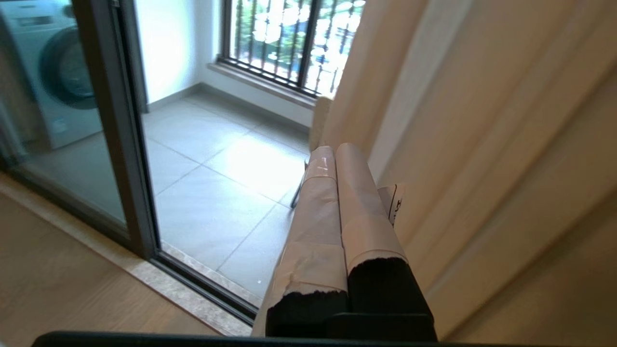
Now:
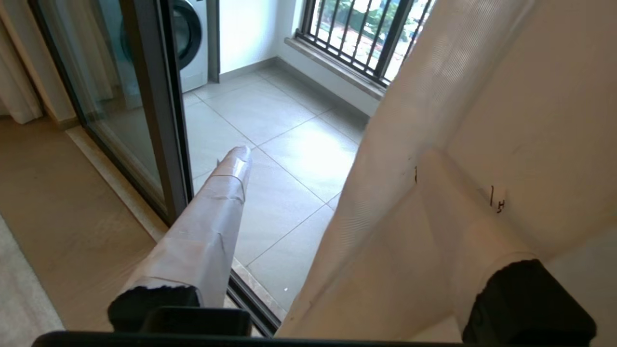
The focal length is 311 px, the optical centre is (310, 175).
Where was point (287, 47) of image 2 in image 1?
[211, 72]
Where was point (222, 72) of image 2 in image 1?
[151, 102]
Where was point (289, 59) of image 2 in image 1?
[214, 83]
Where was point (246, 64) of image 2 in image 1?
[174, 92]
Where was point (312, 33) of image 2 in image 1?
[233, 57]
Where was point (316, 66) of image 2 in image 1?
[242, 86]
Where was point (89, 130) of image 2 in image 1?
[14, 174]
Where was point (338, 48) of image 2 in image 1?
[259, 68]
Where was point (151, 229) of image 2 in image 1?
[110, 256]
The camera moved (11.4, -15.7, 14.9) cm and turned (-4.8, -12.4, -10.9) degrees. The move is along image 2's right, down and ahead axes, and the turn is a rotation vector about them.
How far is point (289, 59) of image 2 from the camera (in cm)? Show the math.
In image 1: (214, 83)
Lens distortion: small
With the camera's turn undone = (214, 83) rotated by (4.8, 12.4, 10.9) degrees = (303, 48)
Shift in x = 303 - 289 = 14 px
Pixels from centre = 303 - 310 = -7 px
Depth = (focal length · move right - pixels from centre · move ahead) / shift = (311 · 11.4 - (-7) · 14.9) / 14 = (3545.4 - (-104.3)) / 14 = 3649.7 / 14 = 260.7 cm
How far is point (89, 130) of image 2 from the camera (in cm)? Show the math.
In image 1: (14, 174)
Lens distortion: small
With the camera's turn undone = (14, 174) rotated by (4.8, 12.4, 10.9) degrees = (126, 108)
Shift in x = 126 - 89 = 37 px
Pixels from centre = 126 - 310 = -184 px
Depth = (focal length · move right - pixels from centre · move ahead) / shift = (311 · 11.4 - (-184) · 14.9) / 37 = (3545.4 - (-2741.6)) / 37 = 6287 / 37 = 169.9 cm
